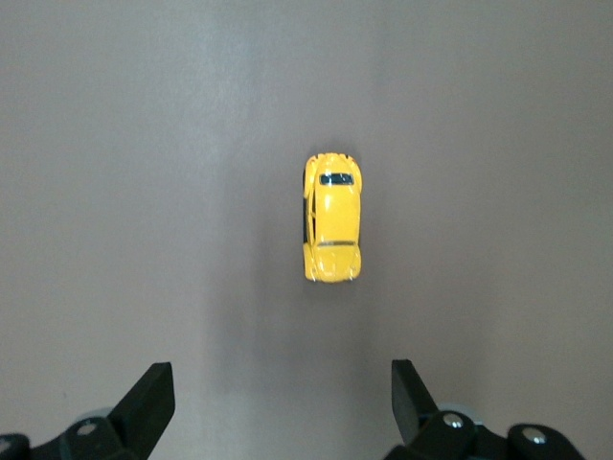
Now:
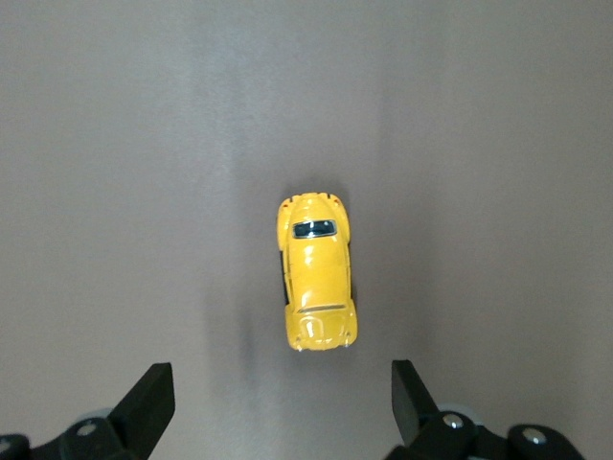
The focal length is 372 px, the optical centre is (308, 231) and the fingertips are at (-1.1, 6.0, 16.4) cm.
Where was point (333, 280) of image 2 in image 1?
[347, 223]
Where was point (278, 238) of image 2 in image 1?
[305, 185]
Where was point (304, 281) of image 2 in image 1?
[324, 221]
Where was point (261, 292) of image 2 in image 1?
[282, 233]
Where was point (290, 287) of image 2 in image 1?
[313, 225]
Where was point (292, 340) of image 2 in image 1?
[308, 271]
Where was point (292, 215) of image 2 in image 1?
[318, 168]
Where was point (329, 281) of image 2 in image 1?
[343, 223]
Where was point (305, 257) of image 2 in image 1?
[326, 201]
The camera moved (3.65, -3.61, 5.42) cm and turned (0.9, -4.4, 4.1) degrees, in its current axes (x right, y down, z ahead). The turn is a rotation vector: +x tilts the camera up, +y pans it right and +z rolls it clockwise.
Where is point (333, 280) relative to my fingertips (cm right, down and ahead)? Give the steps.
Match in image 1: (347, 223)
Lens distortion: small
With the camera's turn undone = (347, 223) rotated by (-0.9, 4.4, -4.1) degrees = (376, 225)
Disparity in y = 225 - 280 = -55 px
Pixels from centre = 225 - 231 = -6 px
Depth = (focal length * move down - pixels from centre * move ahead) / disparity = (372 * (-3.61) - (-6) * 5.42) / (-55) = (-1342.92 - (-32.52)) / (-55) = -1310.4 / (-55) = 23.8 cm
Right of the camera = (x - centre x) * depth / focal length = (333 - 308) * 23.8 / 372 = 1.6 cm
Down from the camera = (y - centre y) * depth / focal length = (280 - 231) * 23.8 / 372 = 3.1 cm
From the fingertips = (right, down, depth) - fingertips = (1.6, 3.1, 23.8) - (-1.1, 6.0, 16.4) = (2.7, -2.9, 7.4) cm
Would the fingertips close on that exact spot? no
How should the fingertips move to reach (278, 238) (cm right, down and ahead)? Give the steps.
Match in image 1: (305, 185)
Lens distortion: small
With the camera's turn undone = (305, 185) rotated by (-0.9, 4.4, -4.1) degrees = (330, 190)
Disparity in x = 330 - 278 = 52 px
Pixels from centre = 330 - 308 = 22 px
Depth = (focal length * move right - pixels from centre * move ahead) / disparity = (372 * 3.65 - 22 * 5.42) / 52 = (1357.8 - 119.24) / 52 = 1238.56 / 52 = 23.8 cm
Right of the camera = (x - centre x) * depth / focal length = (278 - 308) * 23.8 / 372 = -1.9 cm
Down from the camera = (y - centre y) * depth / focal length = (238 - 231) * 23.8 / 372 = 0.4 cm
From the fingertips = (right, down, depth) - fingertips = (-1.9, 0.4, 23.8) - (-1.1, 6.0, 16.4) = (-0.8, -5.6, 7.4) cm
Would the fingertips close on that exact spot? no
